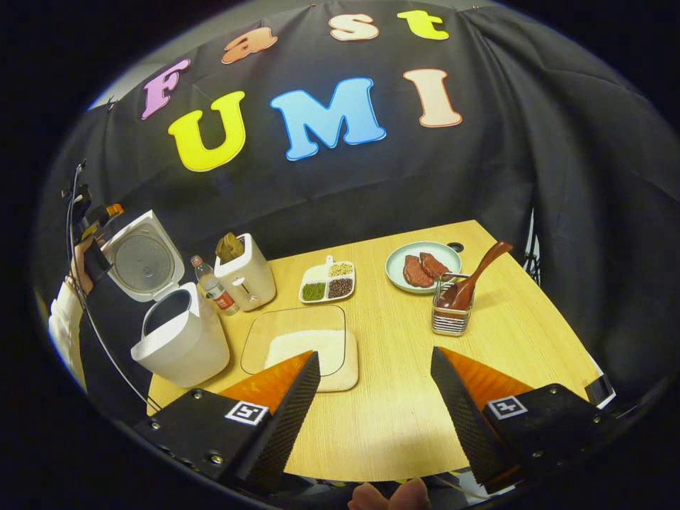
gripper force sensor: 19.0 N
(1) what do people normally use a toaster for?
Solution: it's used for browning slices of bread.
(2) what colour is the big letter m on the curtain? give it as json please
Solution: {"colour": "blue"}
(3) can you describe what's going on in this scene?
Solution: a gripper with two black and orange jaws is facing a light wooden table set with kitchen things, like a white appliance with its lid open, a toaster, a bottle, a divided dish and a plate of meat. behind the table hangs a black curtain with big colourful letters on it. someone's arm is visible at the left edge.
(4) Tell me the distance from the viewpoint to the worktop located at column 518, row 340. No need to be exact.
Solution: 0.32 m.
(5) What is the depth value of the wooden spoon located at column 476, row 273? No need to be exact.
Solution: 0.36 m.
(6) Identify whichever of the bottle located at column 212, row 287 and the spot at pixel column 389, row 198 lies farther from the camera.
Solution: The spot at pixel column 389, row 198.
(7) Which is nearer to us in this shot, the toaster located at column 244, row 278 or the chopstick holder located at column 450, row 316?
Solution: The chopstick holder.
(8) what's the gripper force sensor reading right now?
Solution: the gripper force sensor reads 19.0 N.
